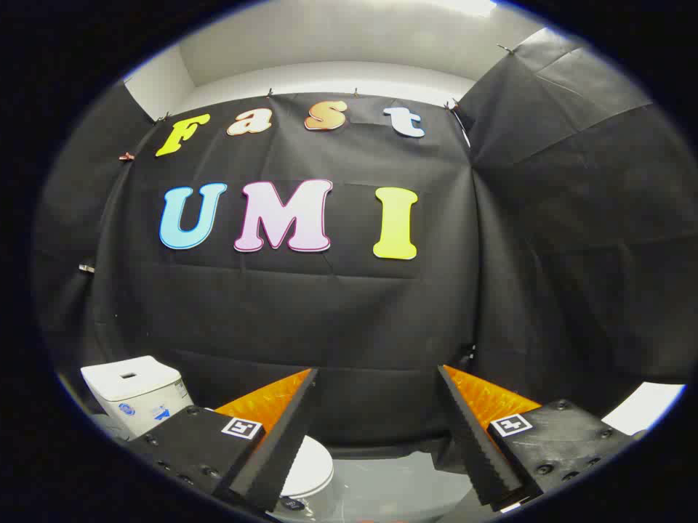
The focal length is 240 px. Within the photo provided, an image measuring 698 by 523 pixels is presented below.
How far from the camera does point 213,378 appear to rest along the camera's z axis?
688mm

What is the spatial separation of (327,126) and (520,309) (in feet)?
4.05

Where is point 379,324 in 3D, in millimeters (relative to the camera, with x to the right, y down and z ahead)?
(99, 238, 758)

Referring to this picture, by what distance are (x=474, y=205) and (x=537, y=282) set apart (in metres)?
0.47

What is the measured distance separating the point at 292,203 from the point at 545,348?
1018 millimetres

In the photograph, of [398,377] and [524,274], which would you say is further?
[398,377]

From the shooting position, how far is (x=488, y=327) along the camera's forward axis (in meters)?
0.69

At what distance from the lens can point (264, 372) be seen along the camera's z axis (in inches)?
27.77

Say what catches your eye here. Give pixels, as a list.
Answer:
- toilet (305, 465)

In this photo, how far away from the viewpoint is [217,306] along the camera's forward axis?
76.2cm

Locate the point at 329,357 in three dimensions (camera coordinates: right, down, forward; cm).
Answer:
(-7.4, 36.1, 72.6)

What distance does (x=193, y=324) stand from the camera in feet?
2.43

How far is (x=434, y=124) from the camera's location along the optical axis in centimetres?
104.6

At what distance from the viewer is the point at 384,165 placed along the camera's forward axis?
0.94 metres

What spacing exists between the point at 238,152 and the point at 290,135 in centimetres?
26.6

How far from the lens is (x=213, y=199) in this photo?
0.88 meters

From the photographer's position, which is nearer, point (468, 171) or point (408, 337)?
point (408, 337)

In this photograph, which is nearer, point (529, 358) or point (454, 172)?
point (529, 358)
